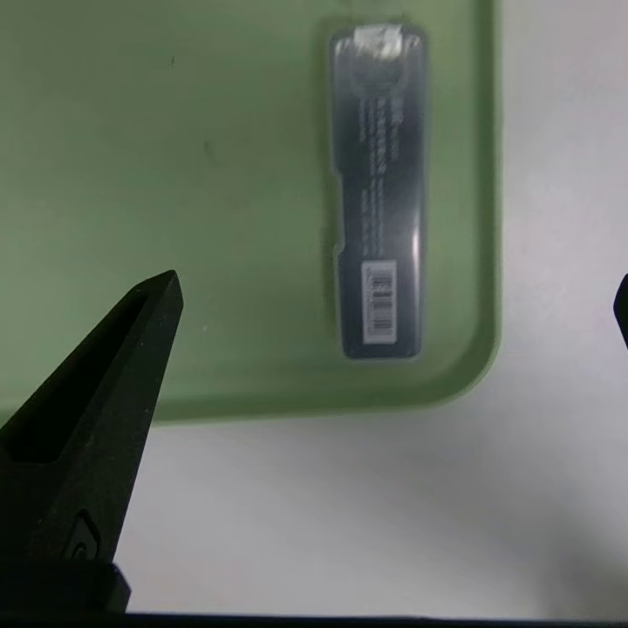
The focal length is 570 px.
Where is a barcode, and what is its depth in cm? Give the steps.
Location: (379, 271)
Edges: (378, 261), (380, 343)
Size in the image = √((380 - 378)² + (343 - 261)²) = 82 px
Real size ≈ 3.4 cm
Distance from the camera = focal length · real size / size in the image = 570 · 3.4 / 82 = 23.6 cm
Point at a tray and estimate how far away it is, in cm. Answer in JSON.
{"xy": [50, 149], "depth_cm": 22.0}
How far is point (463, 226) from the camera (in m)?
0.23
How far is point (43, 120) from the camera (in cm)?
21.6
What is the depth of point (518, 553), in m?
0.29
